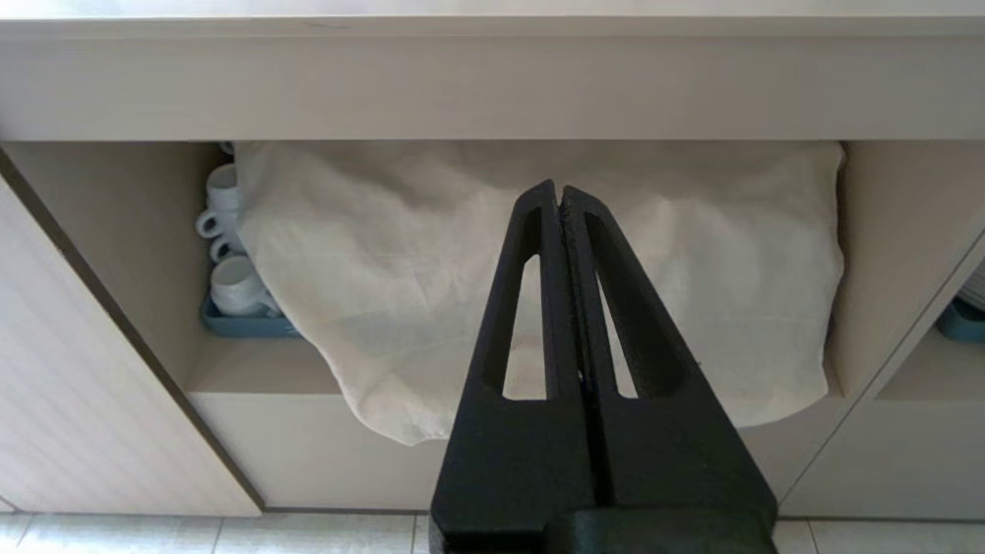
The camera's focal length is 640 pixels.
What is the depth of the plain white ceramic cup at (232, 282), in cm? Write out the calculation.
Physical size ~ 8.1 cm
Edges: (219, 261), (253, 315)
Size in the image = sqrt((253 - 219)**2 + (315 - 261)**2) = 64 px
Depth = focal length * physical size / size in the image = 640 * 8.1 / 64 = 81.0 cm
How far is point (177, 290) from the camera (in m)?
0.77
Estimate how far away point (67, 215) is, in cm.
58.3
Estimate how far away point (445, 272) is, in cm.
74.2
